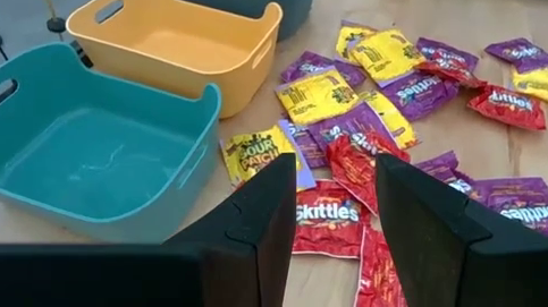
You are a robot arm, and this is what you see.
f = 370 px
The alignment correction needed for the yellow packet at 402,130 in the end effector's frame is 8.9 cm right and 10.2 cm down.
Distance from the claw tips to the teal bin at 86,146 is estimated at 33.7 cm.
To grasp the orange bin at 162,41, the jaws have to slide left.
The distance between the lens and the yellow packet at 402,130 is 39.1 cm.
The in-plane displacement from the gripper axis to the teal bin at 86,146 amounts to 22.8 cm left and 10.3 cm down.
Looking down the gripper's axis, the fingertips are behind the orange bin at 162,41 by 38.6 cm.
